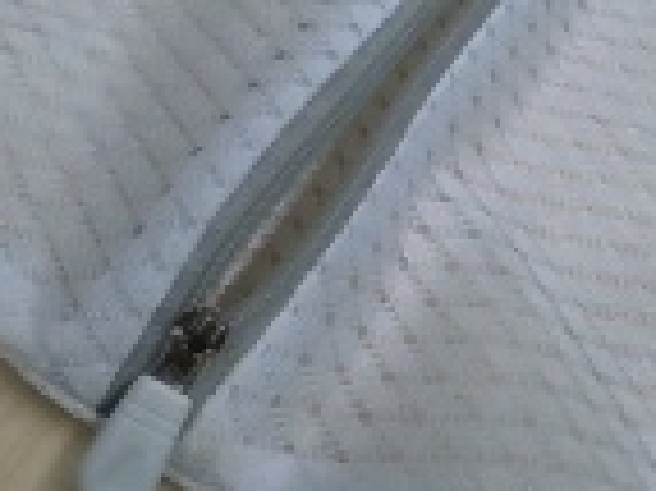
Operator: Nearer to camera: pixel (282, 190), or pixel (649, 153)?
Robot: Between pixel (282, 190) and pixel (649, 153), the lens is nearest to pixel (282, 190).
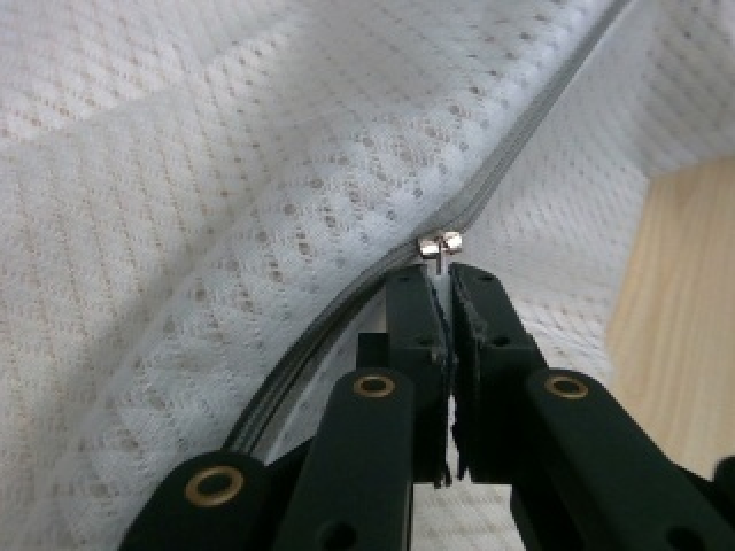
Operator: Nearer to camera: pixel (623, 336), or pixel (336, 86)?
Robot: Between pixel (623, 336) and pixel (336, 86), the lens is nearest to pixel (336, 86).
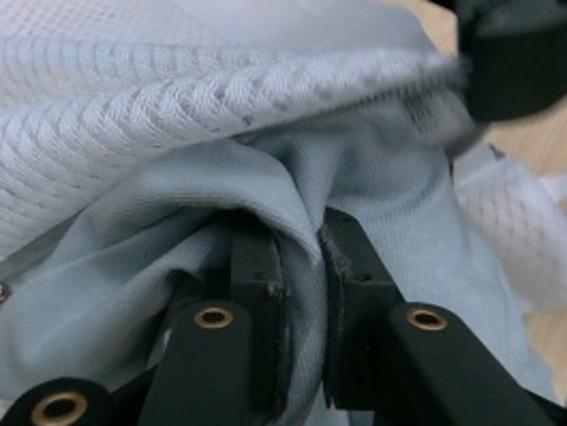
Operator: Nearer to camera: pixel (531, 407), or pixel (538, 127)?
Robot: Between pixel (531, 407) and pixel (538, 127), the lens is nearest to pixel (531, 407).
